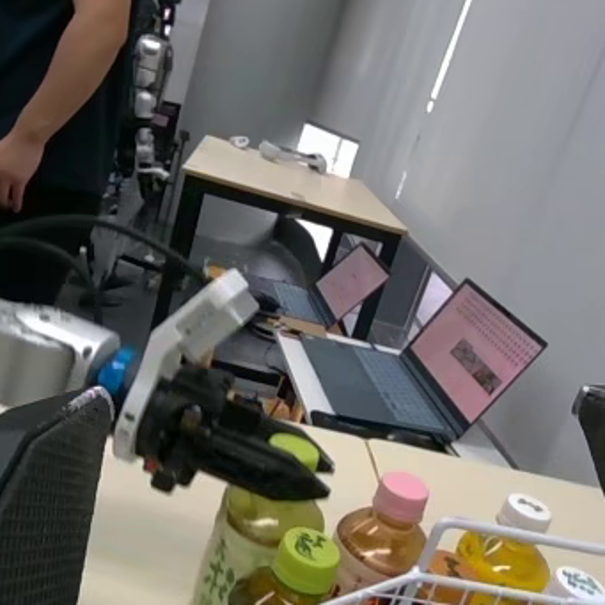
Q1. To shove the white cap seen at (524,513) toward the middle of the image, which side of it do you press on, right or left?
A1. right

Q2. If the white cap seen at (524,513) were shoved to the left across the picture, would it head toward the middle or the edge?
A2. the middle

